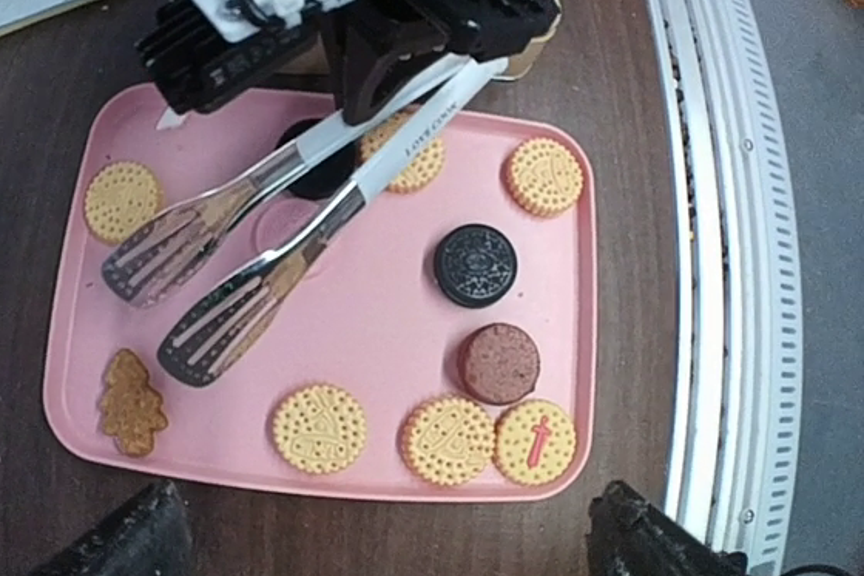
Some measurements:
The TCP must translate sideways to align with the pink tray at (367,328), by 1 centimeter to the left.
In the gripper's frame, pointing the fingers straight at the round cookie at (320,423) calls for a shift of 4 centimeters to the left and 10 centimeters down.
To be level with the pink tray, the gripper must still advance 17 centimeters.
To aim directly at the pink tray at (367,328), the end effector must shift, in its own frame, down.
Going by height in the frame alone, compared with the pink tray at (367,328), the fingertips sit lower.
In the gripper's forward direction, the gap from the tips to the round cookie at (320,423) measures 13 centimeters.
